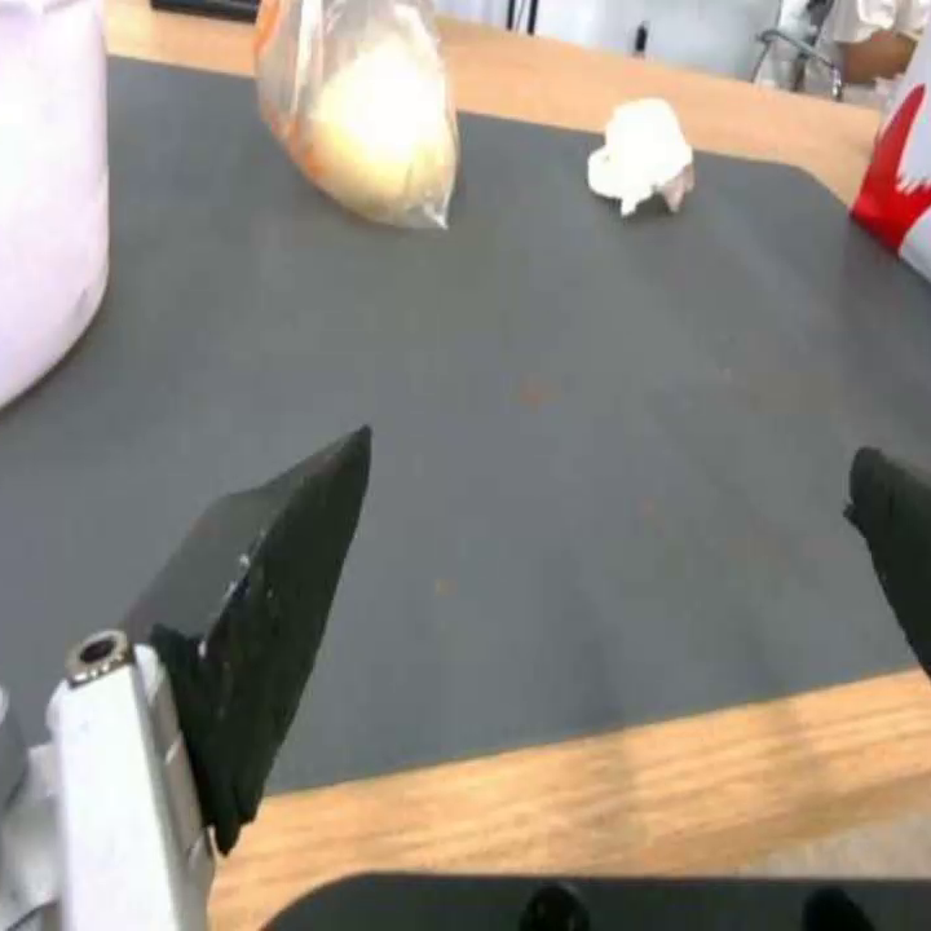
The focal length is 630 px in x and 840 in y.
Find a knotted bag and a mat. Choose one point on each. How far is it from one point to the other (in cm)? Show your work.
Knotted bag: pixel (361, 111), depth ≈ 28.8 cm
Mat: pixel (563, 427), depth ≈ 25.1 cm
Offset across the image ≈ 14.4 cm
Depth offset = 28.8 − 25.1 = 3.7 cm
Straight-line distance = √(offset across the image² + depth offset²) = √(14.4² + 3.7²) = 14.9 cm
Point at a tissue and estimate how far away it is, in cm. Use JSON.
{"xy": [640, 157], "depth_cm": 38.3}
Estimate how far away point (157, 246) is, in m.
0.27
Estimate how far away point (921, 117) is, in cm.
42.2
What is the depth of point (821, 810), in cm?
16.8
